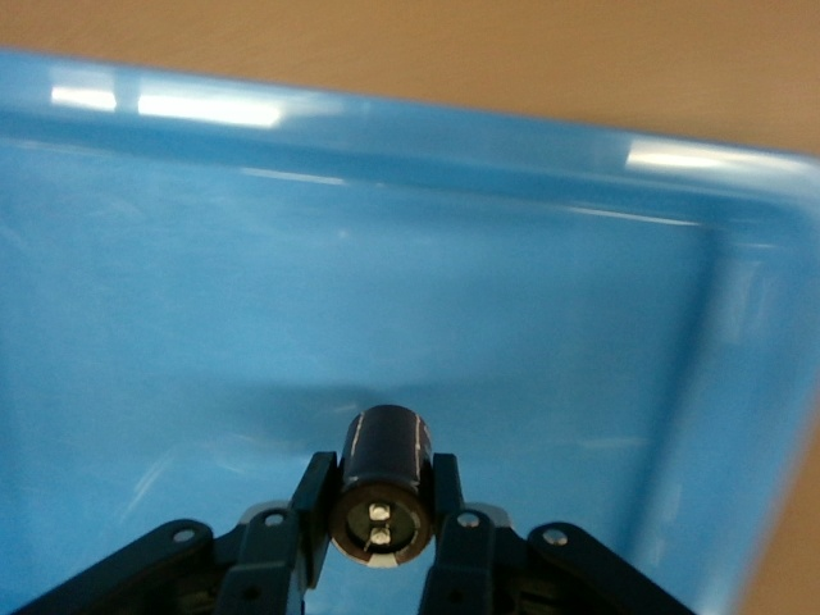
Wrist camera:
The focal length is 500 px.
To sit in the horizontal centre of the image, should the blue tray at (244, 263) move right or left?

right

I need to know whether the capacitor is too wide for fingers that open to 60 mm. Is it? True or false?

false

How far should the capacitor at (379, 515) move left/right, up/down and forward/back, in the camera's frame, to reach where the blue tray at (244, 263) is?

left 49 mm; up 72 mm; forward 37 mm

